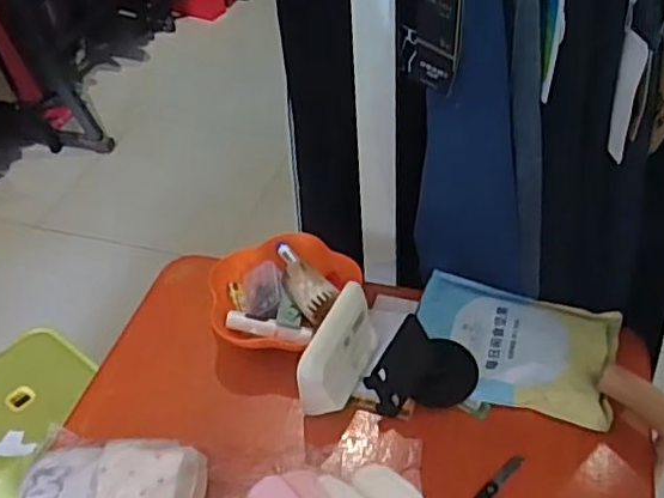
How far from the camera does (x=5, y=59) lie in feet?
6.107

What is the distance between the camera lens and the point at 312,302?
850 millimetres

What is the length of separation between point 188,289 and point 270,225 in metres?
1.023

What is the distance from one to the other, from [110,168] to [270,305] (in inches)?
61.78

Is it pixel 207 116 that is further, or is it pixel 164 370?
pixel 207 116

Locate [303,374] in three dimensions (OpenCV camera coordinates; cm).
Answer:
(-3.0, 13.3, 74.6)

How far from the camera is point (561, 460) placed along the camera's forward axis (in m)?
0.742

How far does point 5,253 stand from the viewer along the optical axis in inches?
75.25

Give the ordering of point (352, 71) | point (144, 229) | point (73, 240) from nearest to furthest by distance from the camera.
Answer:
1. point (352, 71)
2. point (73, 240)
3. point (144, 229)

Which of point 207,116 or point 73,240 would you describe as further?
point 207,116

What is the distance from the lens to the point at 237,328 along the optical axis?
0.865m

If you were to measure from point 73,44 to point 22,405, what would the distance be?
175.8 cm

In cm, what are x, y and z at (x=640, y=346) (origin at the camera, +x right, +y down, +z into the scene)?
(37.9, 12.0, 83.7)

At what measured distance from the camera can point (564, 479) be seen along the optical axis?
2.376 feet

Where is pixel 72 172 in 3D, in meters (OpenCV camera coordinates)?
(-0.755, -0.222, 2.084)

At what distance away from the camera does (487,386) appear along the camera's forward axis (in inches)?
31.89

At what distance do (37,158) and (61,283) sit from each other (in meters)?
0.599

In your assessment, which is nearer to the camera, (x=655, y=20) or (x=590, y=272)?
(x=655, y=20)

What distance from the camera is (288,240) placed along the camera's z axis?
94.3 cm

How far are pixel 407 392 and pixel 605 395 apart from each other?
0.747 feet

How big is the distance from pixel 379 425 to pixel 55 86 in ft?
5.763

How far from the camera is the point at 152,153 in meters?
2.354

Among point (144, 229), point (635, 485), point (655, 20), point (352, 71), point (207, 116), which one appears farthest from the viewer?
point (207, 116)
